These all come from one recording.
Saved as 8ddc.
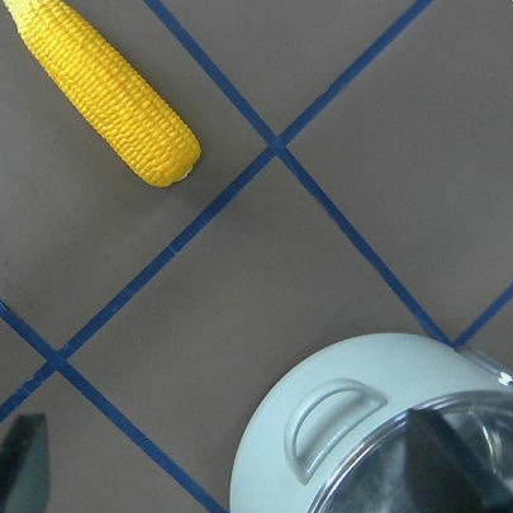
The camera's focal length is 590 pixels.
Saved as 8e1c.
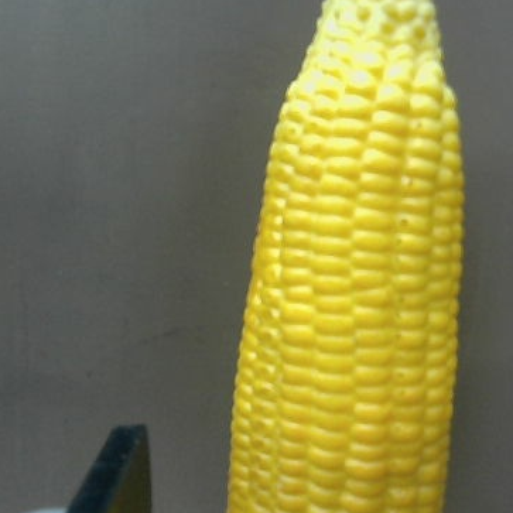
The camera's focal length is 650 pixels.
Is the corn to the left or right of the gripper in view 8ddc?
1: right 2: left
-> 2
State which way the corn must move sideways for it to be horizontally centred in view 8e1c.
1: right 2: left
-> 2
